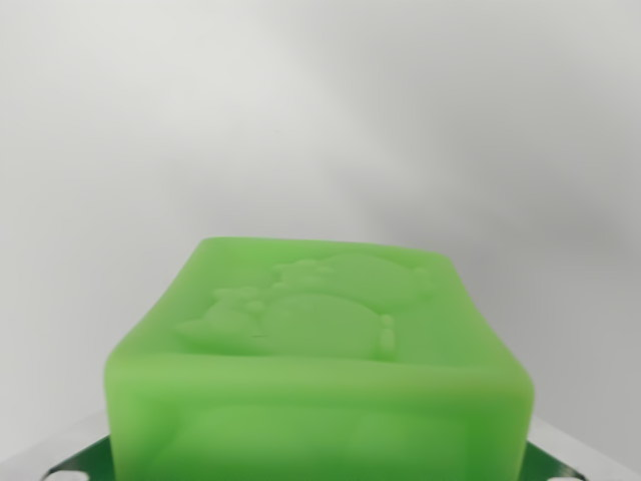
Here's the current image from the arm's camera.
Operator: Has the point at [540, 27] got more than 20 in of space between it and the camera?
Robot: no
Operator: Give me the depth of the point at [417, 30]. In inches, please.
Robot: around 8.2 in
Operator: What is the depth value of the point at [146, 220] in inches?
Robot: around 9.2 in
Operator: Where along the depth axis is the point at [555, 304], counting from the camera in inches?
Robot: around 9.6 in
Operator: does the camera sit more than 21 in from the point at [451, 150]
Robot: no
